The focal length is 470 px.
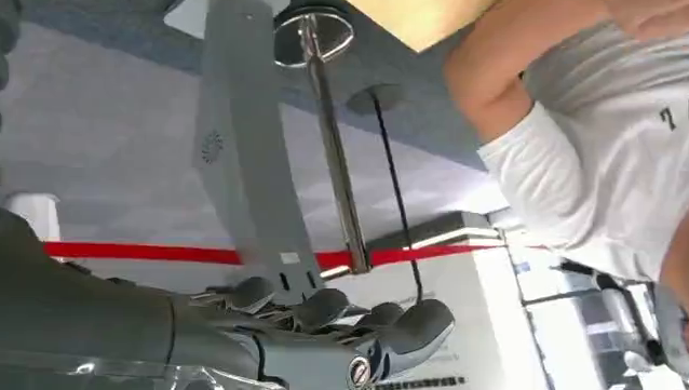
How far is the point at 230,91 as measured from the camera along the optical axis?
1263 millimetres

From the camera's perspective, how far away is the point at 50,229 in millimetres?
2437

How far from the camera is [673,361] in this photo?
151.9cm

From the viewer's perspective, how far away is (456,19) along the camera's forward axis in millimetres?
568
